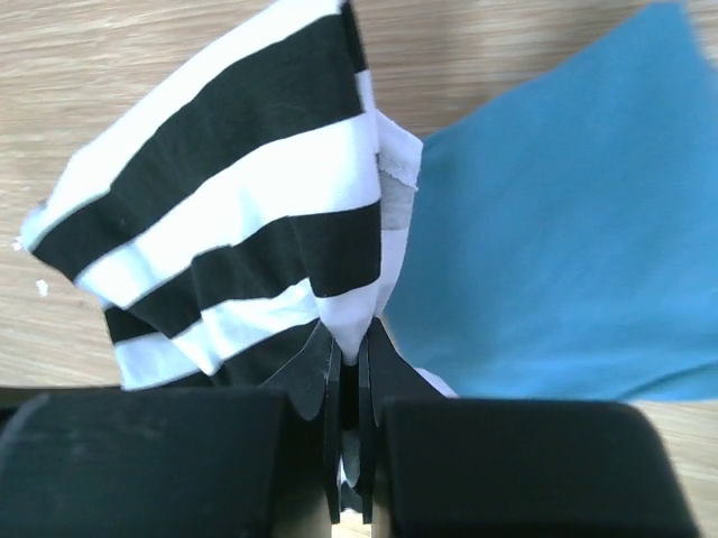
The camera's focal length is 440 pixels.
Prompt: Distance of the point at (248, 179) from the lens, in millimeters?
Response: 136 mm

Prompt: Which object, the point at (442, 52) or the point at (305, 197), has more distance to the camera?
Response: the point at (442, 52)

Prompt: Guess how far the point at (668, 274) is from the lens. I need it in millimeters.
Response: 211 mm

Prompt: So how far away from us is the point at (526, 218) in this picture, in millimeters?
Response: 226 mm

Prompt: Distance of the point at (623, 191) from camera < 90 mm?
Response: no

